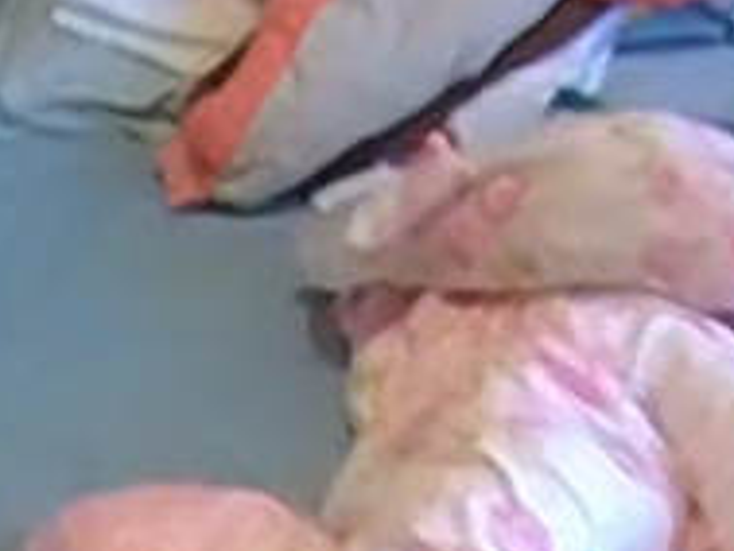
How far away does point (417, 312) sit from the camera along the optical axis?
150.9 centimetres

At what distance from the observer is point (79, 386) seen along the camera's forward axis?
1573mm

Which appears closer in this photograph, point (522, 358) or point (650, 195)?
point (522, 358)

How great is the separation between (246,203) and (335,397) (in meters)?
0.249

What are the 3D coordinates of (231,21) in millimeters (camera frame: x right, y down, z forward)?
(-111, -208, 1785)

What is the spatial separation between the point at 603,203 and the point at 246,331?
12.26 inches

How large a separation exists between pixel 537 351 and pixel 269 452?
1.049 ft

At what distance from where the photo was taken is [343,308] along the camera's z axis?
5.197 ft

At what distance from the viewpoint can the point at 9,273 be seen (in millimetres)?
1623

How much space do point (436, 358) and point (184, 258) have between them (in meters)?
0.264

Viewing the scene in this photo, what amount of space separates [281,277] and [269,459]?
169mm

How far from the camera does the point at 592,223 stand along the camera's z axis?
1.424m

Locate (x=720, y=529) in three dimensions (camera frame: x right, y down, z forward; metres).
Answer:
(0.197, 0.142, 1.248)

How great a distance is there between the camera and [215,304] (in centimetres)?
161.6

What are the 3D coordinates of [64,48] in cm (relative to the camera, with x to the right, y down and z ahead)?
(-25.5, -19.1, 183.3)

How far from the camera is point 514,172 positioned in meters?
1.457

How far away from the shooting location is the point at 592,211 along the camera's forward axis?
1.424 m

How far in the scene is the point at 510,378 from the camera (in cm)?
125.0

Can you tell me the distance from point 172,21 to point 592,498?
745 mm
